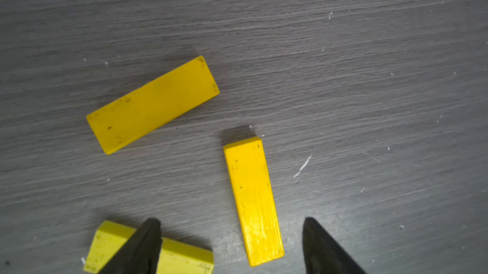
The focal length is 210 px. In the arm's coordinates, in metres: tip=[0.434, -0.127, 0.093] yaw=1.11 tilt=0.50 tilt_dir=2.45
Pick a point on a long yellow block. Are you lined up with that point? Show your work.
Long yellow block: at (186, 262)
Going straight down, the gripper lands at: (214, 182)
Offset right in the image ≈ -0.021 m
Offset up in the image ≈ -0.052 m
Image right, in the arm's axes = (cos(yaw), sin(yaw)) = (cos(1.11), sin(1.11)) = (0.445, 0.896)
Image up, in the arm's axes = (-sin(yaw), cos(yaw)) = (-0.896, 0.445)
Move = offset right * image right + offset up * image up = -0.021 * (0.445, 0.896) + (-0.052) * (-0.896, 0.445) = (0.037, -0.042) m
Goal = tip + move = (0.434, -0.127) + (0.037, -0.042) = (0.471, -0.169) m
Distance to move = sqrt(0.037^2 + (-0.042)^2) = 0.056 m
Lined up (within 0.02 m)? 0.056 >= 0.02, so no
